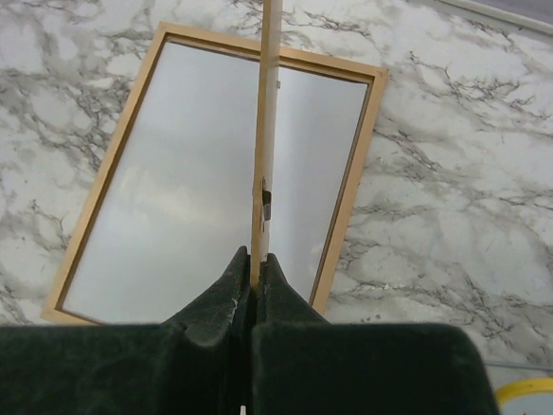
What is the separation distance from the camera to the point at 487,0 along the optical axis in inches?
20.52

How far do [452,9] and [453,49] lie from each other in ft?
0.217

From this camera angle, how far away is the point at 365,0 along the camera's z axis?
54.2 centimetres

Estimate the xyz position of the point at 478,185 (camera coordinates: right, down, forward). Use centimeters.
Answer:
(25.6, -2.8, 46.7)

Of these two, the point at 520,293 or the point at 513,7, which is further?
the point at 513,7

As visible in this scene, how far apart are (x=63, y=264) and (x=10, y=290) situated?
8.8 cm

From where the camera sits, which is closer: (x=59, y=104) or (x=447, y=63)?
(x=447, y=63)

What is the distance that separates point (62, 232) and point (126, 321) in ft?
0.505

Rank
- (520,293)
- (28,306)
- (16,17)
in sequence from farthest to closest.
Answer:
(16,17), (28,306), (520,293)

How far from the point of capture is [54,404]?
1.16 inches

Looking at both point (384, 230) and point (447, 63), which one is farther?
point (447, 63)

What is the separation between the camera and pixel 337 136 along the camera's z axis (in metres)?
0.492

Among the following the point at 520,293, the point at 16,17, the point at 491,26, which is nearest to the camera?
the point at 520,293

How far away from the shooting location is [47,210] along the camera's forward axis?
509 mm

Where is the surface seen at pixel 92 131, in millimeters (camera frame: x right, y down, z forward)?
(-264, -109, 531)

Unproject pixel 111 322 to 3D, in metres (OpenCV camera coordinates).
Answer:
(-0.209, 0.146, 0.466)

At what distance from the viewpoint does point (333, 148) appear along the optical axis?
19.28 inches

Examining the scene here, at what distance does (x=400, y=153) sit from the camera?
485 mm

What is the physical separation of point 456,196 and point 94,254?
47.6 cm

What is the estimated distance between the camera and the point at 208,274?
0.469 metres

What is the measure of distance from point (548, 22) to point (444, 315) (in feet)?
1.396

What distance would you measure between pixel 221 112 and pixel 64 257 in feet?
0.927

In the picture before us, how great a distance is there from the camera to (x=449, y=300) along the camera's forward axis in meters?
0.439
